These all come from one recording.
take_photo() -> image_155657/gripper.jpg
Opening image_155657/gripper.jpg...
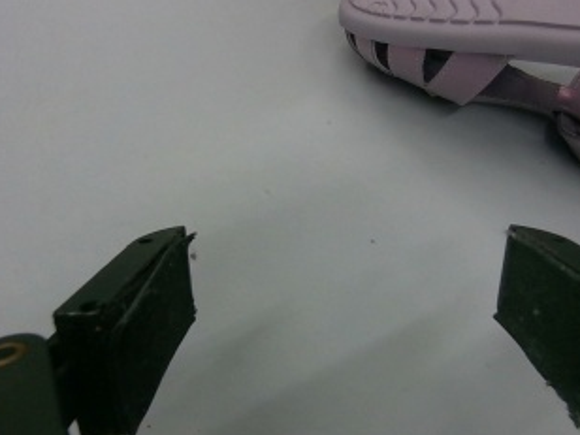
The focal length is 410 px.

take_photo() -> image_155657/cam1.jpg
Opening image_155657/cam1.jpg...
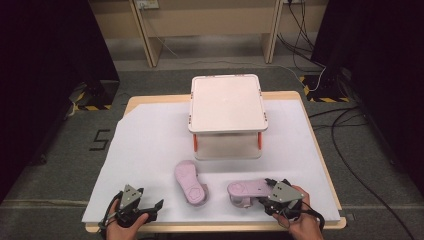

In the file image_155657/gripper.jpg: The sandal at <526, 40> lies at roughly 12 cm from the camera.
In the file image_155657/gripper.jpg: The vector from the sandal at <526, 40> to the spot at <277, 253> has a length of 10 cm.
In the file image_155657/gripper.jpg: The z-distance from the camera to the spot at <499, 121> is 17 cm.
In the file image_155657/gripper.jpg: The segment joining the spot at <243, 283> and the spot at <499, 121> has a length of 13 cm.
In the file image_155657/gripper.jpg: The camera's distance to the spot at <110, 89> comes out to 18 cm.
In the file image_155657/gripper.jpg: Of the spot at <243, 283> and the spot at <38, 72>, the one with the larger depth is the spot at <38, 72>.
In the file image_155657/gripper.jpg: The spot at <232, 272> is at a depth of 13 cm.
